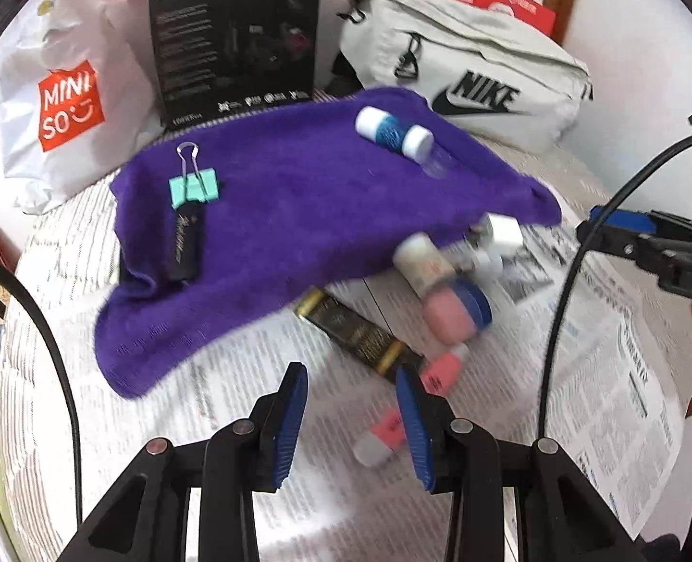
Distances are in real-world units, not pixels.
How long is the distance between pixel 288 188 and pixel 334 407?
6.95 inches

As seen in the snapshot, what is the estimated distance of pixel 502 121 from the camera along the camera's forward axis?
32.0 cm

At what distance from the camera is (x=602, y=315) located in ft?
0.616

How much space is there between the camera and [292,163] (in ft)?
0.859

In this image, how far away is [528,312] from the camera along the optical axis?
0.188 m

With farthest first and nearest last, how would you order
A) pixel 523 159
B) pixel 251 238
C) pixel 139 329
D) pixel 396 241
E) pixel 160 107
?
pixel 523 159 → pixel 160 107 → pixel 251 238 → pixel 396 241 → pixel 139 329

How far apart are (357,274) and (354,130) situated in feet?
0.666

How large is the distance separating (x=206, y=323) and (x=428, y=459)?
0.429 ft

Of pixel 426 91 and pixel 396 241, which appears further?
pixel 426 91

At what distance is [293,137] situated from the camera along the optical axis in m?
0.286

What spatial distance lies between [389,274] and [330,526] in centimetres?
15.7

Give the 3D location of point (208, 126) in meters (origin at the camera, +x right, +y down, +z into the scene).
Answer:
(-0.138, -0.158, 0.246)

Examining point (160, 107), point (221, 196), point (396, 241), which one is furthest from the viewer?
point (160, 107)

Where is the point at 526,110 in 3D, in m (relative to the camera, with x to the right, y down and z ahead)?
(0.244, -0.238, 0.297)

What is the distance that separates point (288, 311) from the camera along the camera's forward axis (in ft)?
0.581

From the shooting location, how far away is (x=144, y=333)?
127mm

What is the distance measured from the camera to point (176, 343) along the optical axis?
144mm

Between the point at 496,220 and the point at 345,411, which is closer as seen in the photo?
the point at 345,411

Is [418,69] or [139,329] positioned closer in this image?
[139,329]

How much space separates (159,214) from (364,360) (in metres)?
0.204

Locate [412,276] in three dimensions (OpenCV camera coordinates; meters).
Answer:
(0.041, -0.003, 0.178)

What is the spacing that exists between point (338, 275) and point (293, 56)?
12.75 inches

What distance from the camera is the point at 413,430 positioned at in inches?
3.33
